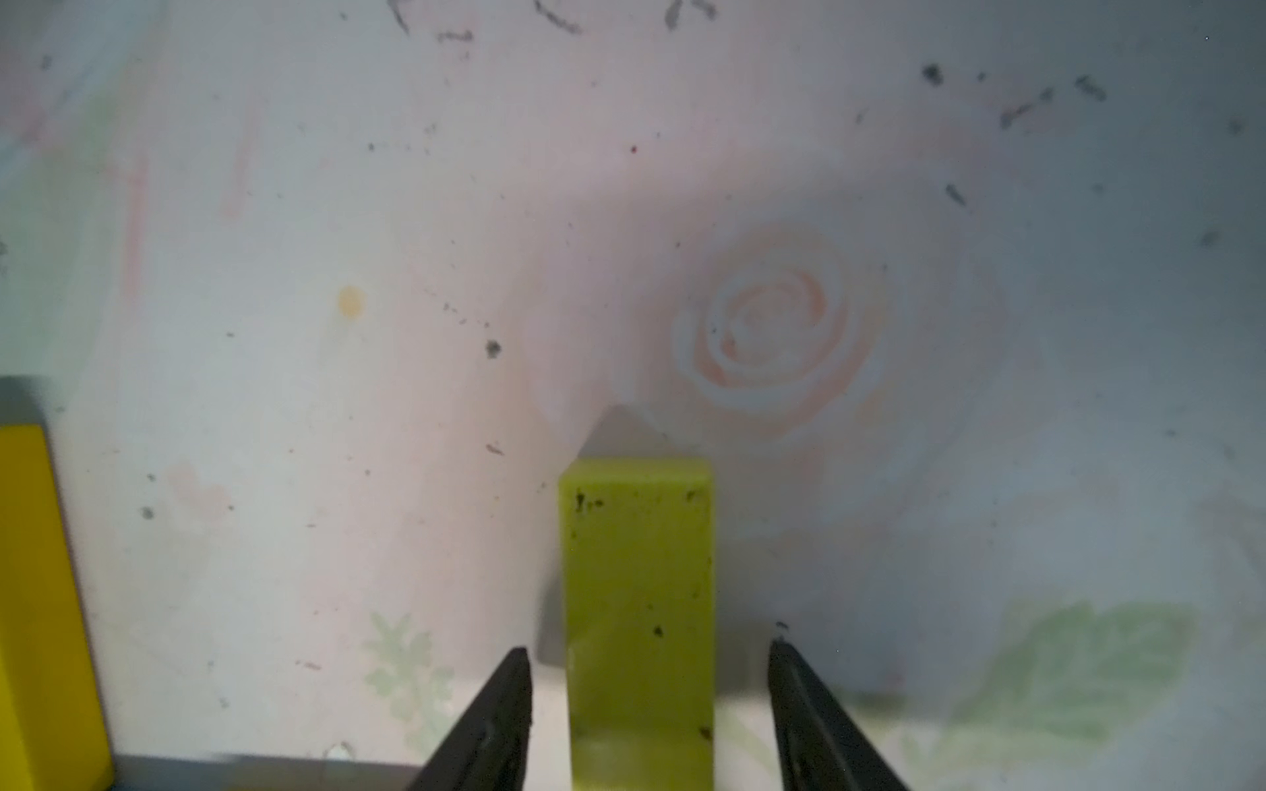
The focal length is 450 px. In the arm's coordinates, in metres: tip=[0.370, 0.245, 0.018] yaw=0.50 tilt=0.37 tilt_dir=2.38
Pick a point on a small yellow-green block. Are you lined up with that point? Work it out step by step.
Small yellow-green block: pixel (637, 548)
Going straight down, the gripper lands at: (636, 658)
Gap right in the picture ≈ 0.001 m
Gap up in the picture ≈ 0.027 m
Picture right, in the arm's axes = (cos(yaw), sin(yaw)) = (cos(0.50), sin(0.50)) = (0.878, 0.479)
Picture up, in the arm's axes = (-sin(yaw), cos(yaw)) = (-0.479, 0.878)
Move = gap right × picture right + gap up × picture up = 0.001 × (0.878, 0.479) + 0.027 × (-0.479, 0.878) = (-0.012, 0.024) m
New position = tip + move = (0.370, 0.245) + (-0.012, 0.024) = (0.358, 0.269) m
Length of the move = √((-0.012)² + 0.024²) = 0.027 m
Lined up (within 0.02 m)? 0.027 ≥ 0.02, so no
